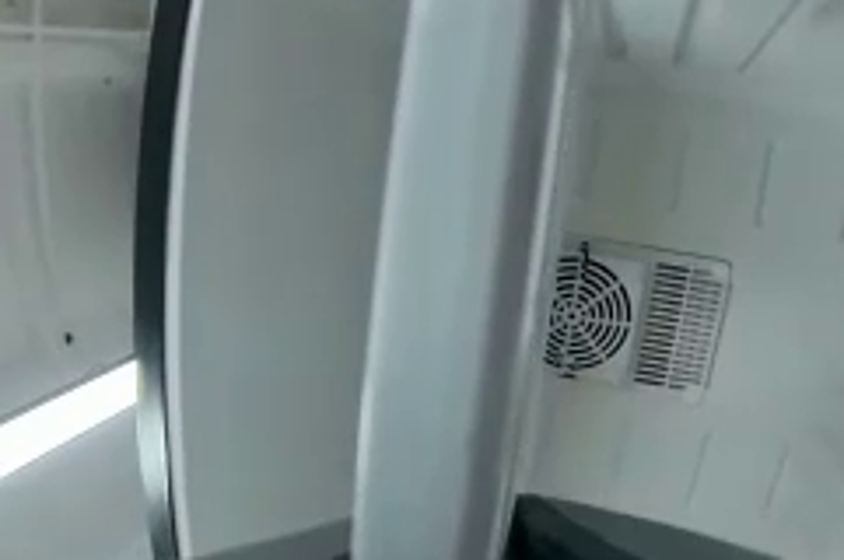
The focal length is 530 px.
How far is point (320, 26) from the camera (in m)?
0.252
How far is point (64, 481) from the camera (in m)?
2.069
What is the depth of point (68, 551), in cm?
207.1
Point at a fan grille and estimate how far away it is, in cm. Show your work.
Position in the image: (590, 316)
Edges: (588, 253), (588, 369)
Size in pixels = 369 − 253 = 116 px
Real size ≈ 8.4 cm
Distance from the camera = focal length × real size / size in pixels = 530 × 8.4 / 116 = 38.4 cm
